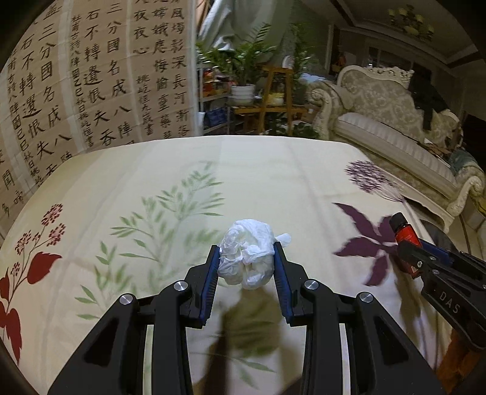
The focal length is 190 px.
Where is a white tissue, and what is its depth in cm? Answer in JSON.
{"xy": [247, 252], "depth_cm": 9.8}
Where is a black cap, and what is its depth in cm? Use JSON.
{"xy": [397, 221], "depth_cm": 14.5}
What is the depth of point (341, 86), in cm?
162.1
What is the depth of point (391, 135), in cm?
106.9
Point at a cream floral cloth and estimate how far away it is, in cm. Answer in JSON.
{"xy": [120, 220], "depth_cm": 18.6}
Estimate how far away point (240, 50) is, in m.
0.863
